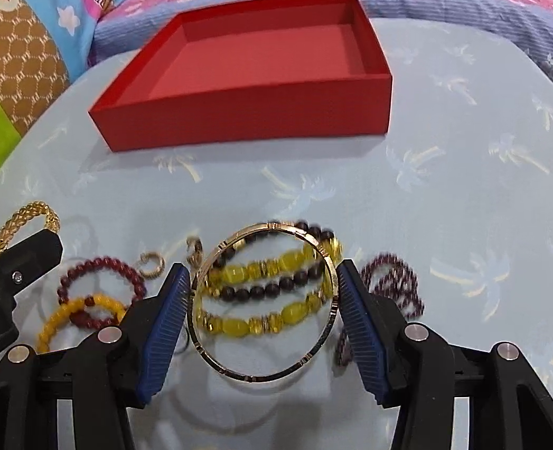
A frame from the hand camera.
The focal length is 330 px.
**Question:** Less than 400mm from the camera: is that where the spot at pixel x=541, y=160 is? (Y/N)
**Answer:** Y

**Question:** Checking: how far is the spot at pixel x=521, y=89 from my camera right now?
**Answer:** 245mm

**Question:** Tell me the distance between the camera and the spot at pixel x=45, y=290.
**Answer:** 192mm

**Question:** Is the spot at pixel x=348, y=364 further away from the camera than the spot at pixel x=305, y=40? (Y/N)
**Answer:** N

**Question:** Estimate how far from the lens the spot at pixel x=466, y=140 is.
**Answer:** 215mm

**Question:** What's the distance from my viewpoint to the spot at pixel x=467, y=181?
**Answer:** 195mm

